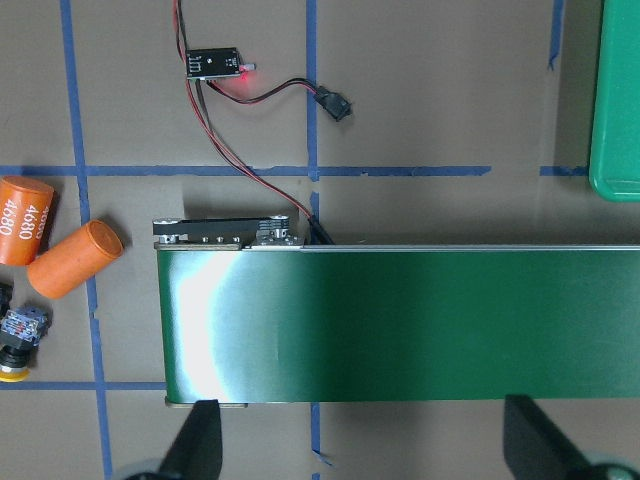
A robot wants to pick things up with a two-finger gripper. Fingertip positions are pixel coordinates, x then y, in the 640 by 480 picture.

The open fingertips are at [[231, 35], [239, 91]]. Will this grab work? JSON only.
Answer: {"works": true}

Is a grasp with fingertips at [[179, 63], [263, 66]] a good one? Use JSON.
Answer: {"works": true}

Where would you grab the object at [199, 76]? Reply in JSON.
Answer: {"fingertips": [[218, 38], [225, 91]]}

